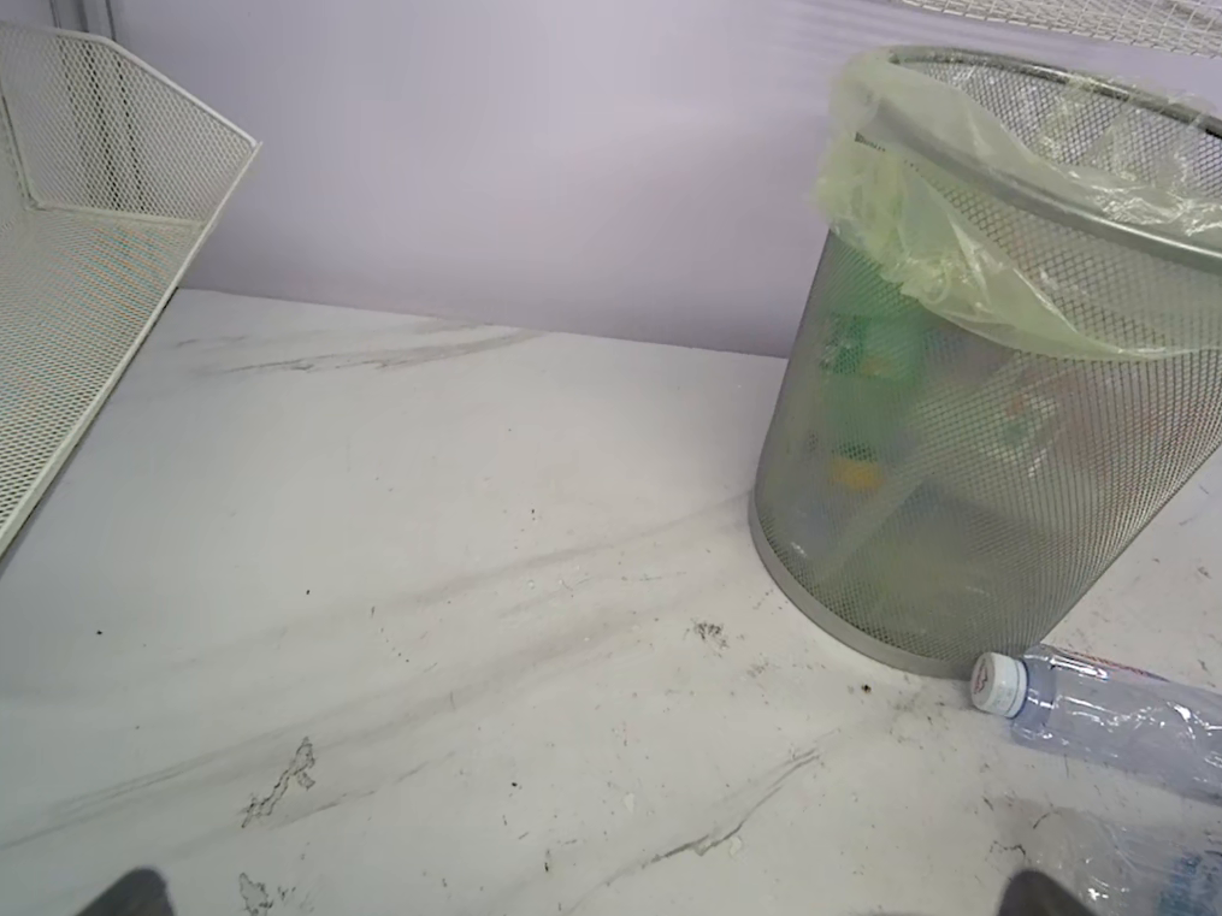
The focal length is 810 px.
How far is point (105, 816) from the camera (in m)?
0.37
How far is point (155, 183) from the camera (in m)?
0.47
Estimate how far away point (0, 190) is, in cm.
45.2
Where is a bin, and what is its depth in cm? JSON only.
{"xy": [1091, 261], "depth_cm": 32.6}
